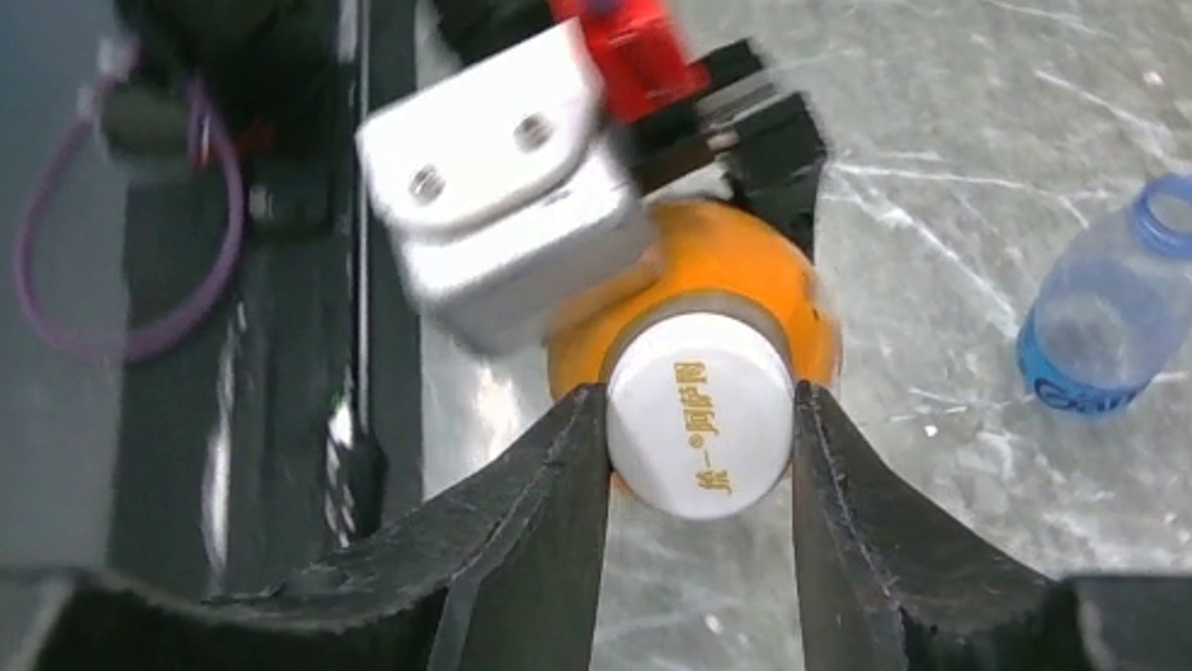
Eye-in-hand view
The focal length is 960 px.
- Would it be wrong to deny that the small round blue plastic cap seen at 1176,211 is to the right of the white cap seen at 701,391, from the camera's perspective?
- yes
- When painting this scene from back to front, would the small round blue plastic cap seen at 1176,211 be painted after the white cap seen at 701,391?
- no
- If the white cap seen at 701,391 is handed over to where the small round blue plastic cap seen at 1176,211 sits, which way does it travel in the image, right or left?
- right
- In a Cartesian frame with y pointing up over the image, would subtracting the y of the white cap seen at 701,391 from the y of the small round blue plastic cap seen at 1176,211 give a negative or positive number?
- positive
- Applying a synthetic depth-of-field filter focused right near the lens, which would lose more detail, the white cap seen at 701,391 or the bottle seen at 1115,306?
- the bottle
